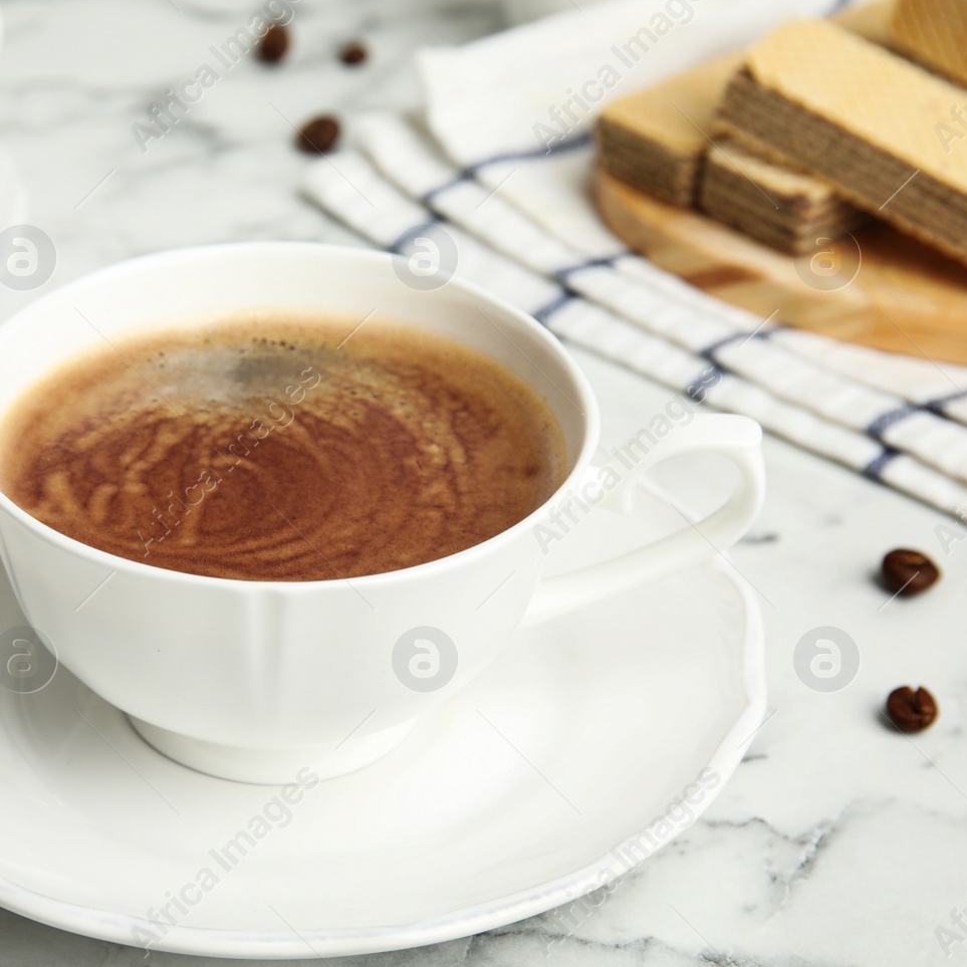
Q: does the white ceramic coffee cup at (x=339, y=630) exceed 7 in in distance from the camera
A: Yes.
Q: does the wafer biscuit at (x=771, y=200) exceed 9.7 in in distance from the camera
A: Yes.
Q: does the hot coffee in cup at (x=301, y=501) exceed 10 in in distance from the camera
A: Yes.
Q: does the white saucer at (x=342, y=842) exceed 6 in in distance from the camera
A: Yes.
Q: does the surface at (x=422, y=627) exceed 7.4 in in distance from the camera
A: Yes.
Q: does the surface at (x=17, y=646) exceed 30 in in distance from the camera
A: No.
